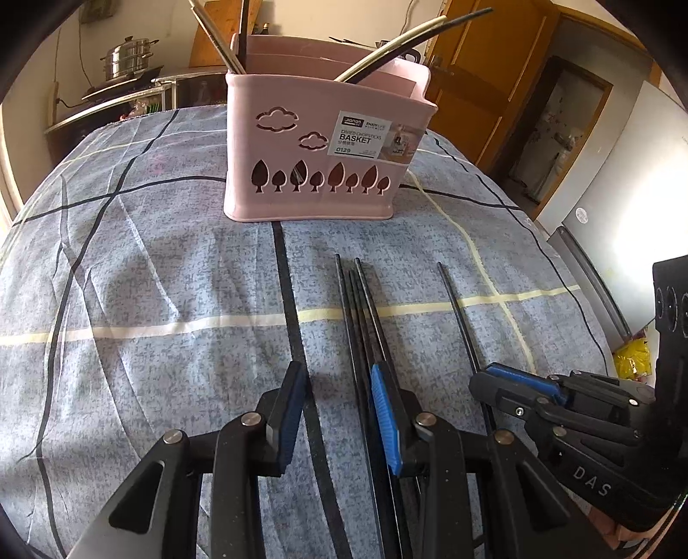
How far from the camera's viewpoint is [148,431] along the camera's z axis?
8.9cm

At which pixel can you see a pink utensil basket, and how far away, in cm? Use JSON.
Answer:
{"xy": [318, 142], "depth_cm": 15.4}

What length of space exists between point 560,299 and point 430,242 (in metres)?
0.185

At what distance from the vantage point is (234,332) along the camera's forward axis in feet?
0.430

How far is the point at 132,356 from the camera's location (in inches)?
4.17

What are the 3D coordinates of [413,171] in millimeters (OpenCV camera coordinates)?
(94, -167, 302)

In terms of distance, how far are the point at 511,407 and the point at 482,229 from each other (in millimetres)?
209

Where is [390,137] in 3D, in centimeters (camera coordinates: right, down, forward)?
(3.5, -11.7, 16.2)

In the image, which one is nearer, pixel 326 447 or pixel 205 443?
pixel 205 443

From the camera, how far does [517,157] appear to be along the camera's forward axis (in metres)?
2.340

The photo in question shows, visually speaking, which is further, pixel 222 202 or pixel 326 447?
pixel 222 202

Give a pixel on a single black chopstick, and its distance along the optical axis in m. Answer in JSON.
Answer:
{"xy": [457, 312], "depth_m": 0.177}

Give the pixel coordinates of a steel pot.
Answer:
(127, 56)

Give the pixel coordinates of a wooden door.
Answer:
(486, 64)

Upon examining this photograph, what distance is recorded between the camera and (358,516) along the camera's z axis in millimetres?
92

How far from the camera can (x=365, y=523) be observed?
0.090 metres

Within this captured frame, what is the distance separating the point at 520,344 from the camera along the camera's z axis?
17.4 cm

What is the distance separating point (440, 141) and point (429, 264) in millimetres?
421

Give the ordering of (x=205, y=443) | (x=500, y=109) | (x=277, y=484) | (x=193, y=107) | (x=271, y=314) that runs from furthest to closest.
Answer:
(x=500, y=109), (x=193, y=107), (x=271, y=314), (x=277, y=484), (x=205, y=443)

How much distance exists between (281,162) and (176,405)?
160 millimetres

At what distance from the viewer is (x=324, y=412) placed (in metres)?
0.120
